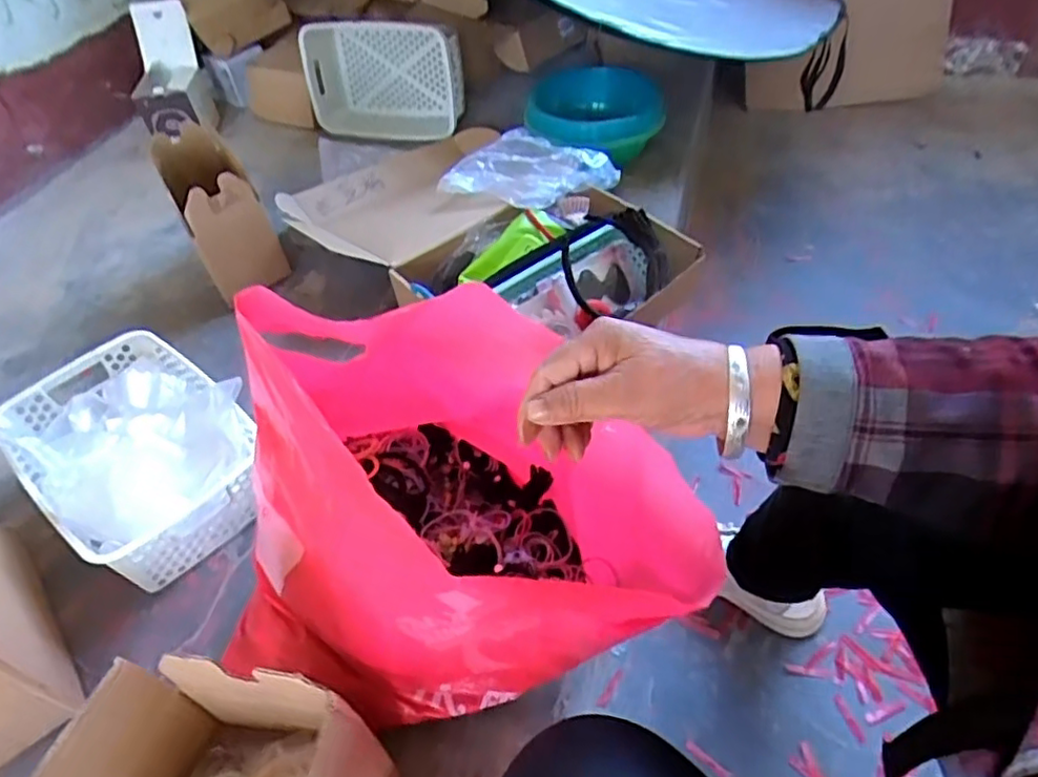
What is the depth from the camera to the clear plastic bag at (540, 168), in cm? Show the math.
Edges: (438, 187), (620, 172)
Physical size parallel to the image plane ~ 27.9 cm
Apparent size = sqrt((620 - 438)**2 + (187 - 172)**2) = 183 px
Focal length ~ 660 px
Depth = focal length * physical size / apparent size = 660 * 27.9 / 183 = 100.6 cm
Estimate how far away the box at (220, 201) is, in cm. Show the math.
Edges: (187, 120), (269, 286)
Physical size parallel to the image plane ~ 28.2 cm
Apparent size = sqrt((269 - 187)**2 + (286 - 120)**2) = 185 px
Depth = focal length * physical size / apparent size = 660 * 28.2 / 185 = 100.6 cm
